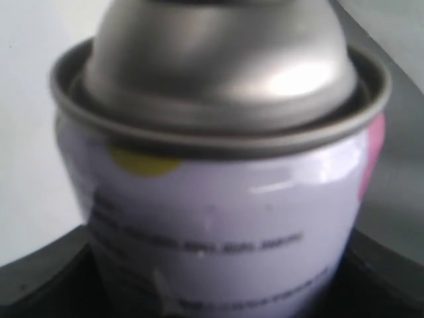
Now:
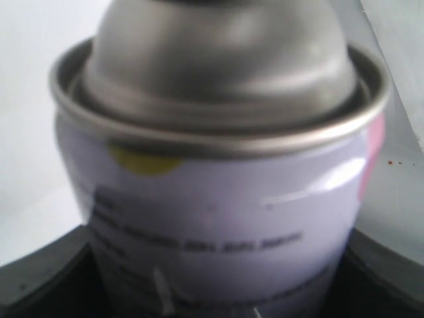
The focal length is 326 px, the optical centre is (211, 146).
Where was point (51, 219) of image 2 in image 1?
[52, 226]
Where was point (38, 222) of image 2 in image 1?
[42, 227]
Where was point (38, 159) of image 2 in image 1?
[40, 184]
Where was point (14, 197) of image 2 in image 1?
[24, 208]
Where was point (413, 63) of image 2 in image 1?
out of view
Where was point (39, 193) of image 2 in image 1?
[42, 207]
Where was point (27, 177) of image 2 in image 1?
[33, 196]
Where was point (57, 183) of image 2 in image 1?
[56, 200]
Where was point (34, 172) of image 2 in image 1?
[38, 192]
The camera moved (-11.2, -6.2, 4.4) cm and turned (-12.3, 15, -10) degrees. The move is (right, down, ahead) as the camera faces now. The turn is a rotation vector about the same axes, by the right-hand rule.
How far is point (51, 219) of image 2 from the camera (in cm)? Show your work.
Match in image 1: (52, 226)
Lens distortion: small
With the camera's turn undone = (52, 226) rotated by (12.3, -15, 10) degrees = (-75, 121)
Disparity in x = -75 - 51 = -126 px
Pixels from centre = -75 - 211 = -286 px
Depth = (focal length × move right - pixels from centre × move ahead) / disparity = (326 × (-11.2) - (-286) × 4.4) / (-126) = (-3651.2 - (-1258.4)) / (-126) = -2392.8 / (-126) = 19.0 cm
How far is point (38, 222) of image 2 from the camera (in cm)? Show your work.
Match in image 1: (42, 227)
Lens distortion: small
With the camera's turn undone = (42, 227) rotated by (12.3, -15, 10) degrees = (-89, 120)
Disparity in x = -89 - 38 = -127 px
Pixels from centre = -89 - 211 = -300 px
Depth = (focal length × move right - pixels from centre × move ahead) / disparity = (326 × (-11.2) - (-300) × 4.4) / (-127) = (-3651.2 - (-1320)) / (-127) = -2331.2 / (-127) = 18.4 cm
